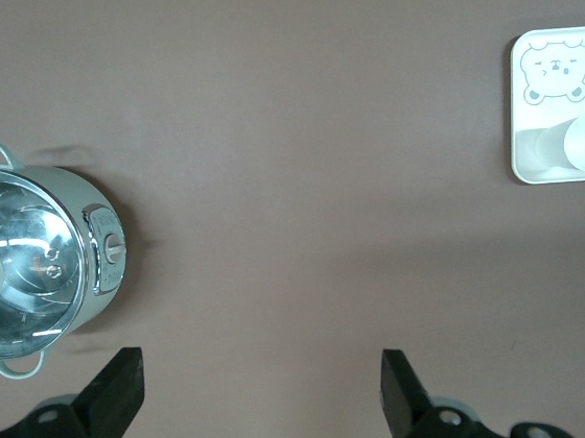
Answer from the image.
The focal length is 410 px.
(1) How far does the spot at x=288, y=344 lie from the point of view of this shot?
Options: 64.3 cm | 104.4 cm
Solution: 64.3 cm
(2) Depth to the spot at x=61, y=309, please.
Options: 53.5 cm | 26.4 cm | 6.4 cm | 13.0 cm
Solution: 53.5 cm
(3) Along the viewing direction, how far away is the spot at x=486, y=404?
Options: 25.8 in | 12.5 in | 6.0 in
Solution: 25.8 in
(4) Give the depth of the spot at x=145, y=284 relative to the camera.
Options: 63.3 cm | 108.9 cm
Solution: 63.3 cm
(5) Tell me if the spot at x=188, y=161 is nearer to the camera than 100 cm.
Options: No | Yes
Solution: Yes
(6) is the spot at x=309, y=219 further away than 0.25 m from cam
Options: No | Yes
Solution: Yes
